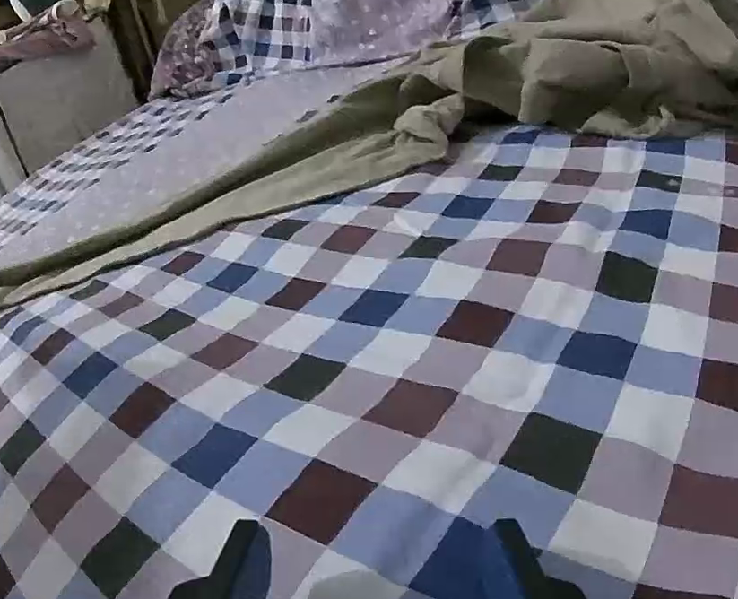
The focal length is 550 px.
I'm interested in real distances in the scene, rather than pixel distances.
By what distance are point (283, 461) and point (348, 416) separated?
27mm

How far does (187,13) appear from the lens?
94.2 cm

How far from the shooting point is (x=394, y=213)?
0.310 metres

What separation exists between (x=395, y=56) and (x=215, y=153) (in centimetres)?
29.7

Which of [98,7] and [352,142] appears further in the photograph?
[98,7]

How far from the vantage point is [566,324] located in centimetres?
19.6

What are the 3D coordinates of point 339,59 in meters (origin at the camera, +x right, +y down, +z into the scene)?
(-0.042, -0.346, 0.739)

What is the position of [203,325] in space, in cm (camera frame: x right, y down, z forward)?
(-8.1, 1.1, 26.3)

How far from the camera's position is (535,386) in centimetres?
17.4

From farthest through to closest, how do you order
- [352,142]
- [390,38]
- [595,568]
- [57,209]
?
[390,38] → [57,209] → [352,142] → [595,568]

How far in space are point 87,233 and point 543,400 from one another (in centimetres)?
45.7

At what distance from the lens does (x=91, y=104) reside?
1197 millimetres

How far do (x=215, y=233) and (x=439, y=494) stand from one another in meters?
0.260

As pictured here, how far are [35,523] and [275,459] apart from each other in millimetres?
101

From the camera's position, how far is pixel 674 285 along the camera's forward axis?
198 mm

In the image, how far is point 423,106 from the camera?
16.47 inches

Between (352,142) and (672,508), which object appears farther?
(352,142)

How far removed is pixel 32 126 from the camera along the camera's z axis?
1.081 meters

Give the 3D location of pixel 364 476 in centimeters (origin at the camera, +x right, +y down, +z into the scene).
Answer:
(-0.1, 5.1, 15.4)

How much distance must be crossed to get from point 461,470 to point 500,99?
0.988 ft

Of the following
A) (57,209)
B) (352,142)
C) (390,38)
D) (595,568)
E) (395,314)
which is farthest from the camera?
(390,38)

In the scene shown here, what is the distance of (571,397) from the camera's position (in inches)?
6.55

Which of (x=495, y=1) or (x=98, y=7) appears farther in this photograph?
(x=98, y=7)
